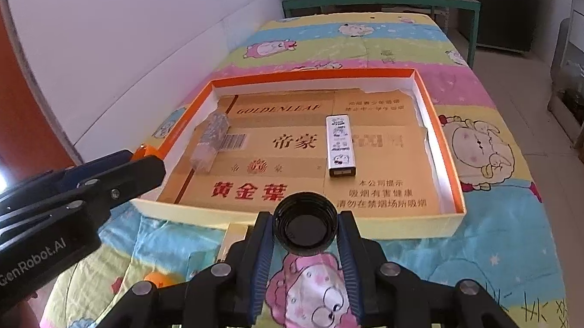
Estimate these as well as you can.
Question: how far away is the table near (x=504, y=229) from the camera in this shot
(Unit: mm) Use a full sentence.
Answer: In this image, the depth of the table near (x=504, y=229) is roughly 173 mm.

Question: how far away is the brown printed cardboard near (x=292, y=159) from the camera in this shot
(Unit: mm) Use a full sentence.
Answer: In this image, the depth of the brown printed cardboard near (x=292, y=159) is roughly 270 mm.

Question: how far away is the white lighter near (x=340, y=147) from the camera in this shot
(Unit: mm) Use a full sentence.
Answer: In this image, the depth of the white lighter near (x=340, y=147) is roughly 255 mm.

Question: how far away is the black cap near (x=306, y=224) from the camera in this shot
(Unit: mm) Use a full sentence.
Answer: In this image, the depth of the black cap near (x=306, y=224) is roughly 122 mm.

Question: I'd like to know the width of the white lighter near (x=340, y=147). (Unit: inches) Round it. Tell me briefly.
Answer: For the white lighter near (x=340, y=147), the width is 1 in.

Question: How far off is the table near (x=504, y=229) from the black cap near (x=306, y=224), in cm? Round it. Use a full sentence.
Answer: The real-world distance between the black cap near (x=306, y=224) and the table near (x=504, y=229) is approximately 18 cm.

